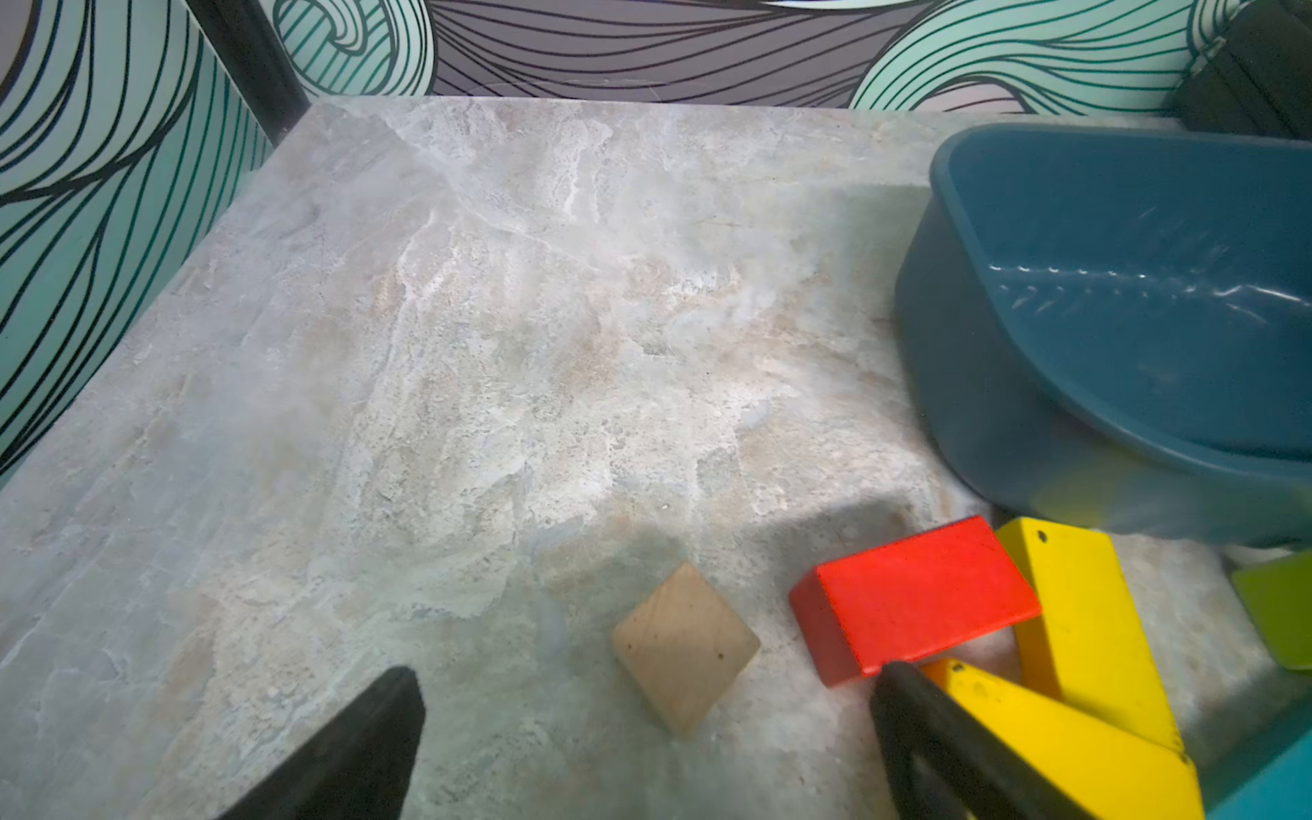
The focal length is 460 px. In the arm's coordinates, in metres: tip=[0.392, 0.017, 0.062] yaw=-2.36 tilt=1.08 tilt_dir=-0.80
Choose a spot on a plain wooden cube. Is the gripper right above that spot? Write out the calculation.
Plain wooden cube: pixel (685, 644)
Going straight down, the gripper lands at: (648, 687)
Offset right in the image ~ 0.008 m
Offset up in the image ~ 0.009 m
Image right, in the arm's axes = (cos(yaw), sin(yaw)) = (cos(-2.36), sin(-2.36)) = (-0.710, -0.704)
Image up, in the arm's axes = (-sin(yaw), cos(yaw)) = (0.704, -0.710)
Move = offset right * image right + offset up * image up = 0.008 * (-0.710, -0.704) + 0.009 * (0.704, -0.710) = (0.001, -0.012) m
Target = tip + move = (0.392, 0.017) + (0.001, -0.012) = (0.393, 0.005) m
Distance to move = sqrt(0.001**2 + (-0.012)**2) = 0.012 m
Lined up (within 0.02 m)? 0.012 < 0.02, so yes
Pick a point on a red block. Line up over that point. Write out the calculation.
Red block: pixel (904, 599)
Going straight down, the gripper lands at: (648, 687)
Offset right in the image ~ 0.069 m
Offset up in the image ~ 0.019 m
Image right, in the arm's axes = (cos(yaw), sin(yaw)) = (cos(-2.36), sin(-2.36)) = (-0.710, -0.704)
Image up, in the arm's axes = (-sin(yaw), cos(yaw)) = (0.704, -0.710)
Move = offset right * image right + offset up * image up = 0.069 * (-0.710, -0.704) + 0.019 * (0.704, -0.710) = (-0.036, -0.062) m
Target = tip + move = (0.392, 0.017) + (-0.036, -0.062) = (0.356, -0.045) m
Distance to move = sqrt((-0.036)**2 + (-0.062)**2) = 0.072 m
Lined up to begin with (within 0.02 m)? 0.072 >= 0.02, so no
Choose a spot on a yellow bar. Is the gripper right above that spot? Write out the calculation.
Yellow bar: pixel (1086, 656)
Going straight down, the gripper lands at: (648, 687)
Offset right in the image ~ 0.125 m
Offset up in the image ~ 0.008 m
Image right, in the arm's axes = (cos(yaw), sin(yaw)) = (cos(-2.36), sin(-2.36)) = (-0.710, -0.704)
Image up, in the arm's axes = (-sin(yaw), cos(yaw)) = (0.704, -0.710)
Move = offset right * image right + offset up * image up = 0.125 * (-0.710, -0.704) + 0.008 * (0.704, -0.710) = (-0.083, -0.094) m
Target = tip + move = (0.392, 0.017) + (-0.083, -0.094) = (0.309, -0.077) m
Distance to move = sqrt((-0.083)**2 + (-0.094)**2) = 0.125 m
Lined up (within 0.02 m)? 0.125 >= 0.02, so no
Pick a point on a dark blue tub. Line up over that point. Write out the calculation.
Dark blue tub: pixel (1104, 283)
Going straight down, the gripper lands at: (648, 687)
Offset right in the image ~ 0.228 m
Offset up in the image ~ 0.168 m
Image right, in the arm's axes = (cos(yaw), sin(yaw)) = (cos(-2.36), sin(-2.36)) = (-0.710, -0.704)
Image up, in the arm's axes = (-sin(yaw), cos(yaw)) = (0.704, -0.710)
Move = offset right * image right + offset up * image up = 0.228 * (-0.710, -0.704) + 0.168 * (0.704, -0.710) = (-0.044, -0.280) m
Target = tip + move = (0.392, 0.017) + (-0.044, -0.280) = (0.348, -0.263) m
Distance to move = sqrt((-0.044)**2 + (-0.280)**2) = 0.283 m
Lined up to begin with (within 0.02 m)? 0.283 >= 0.02, so no
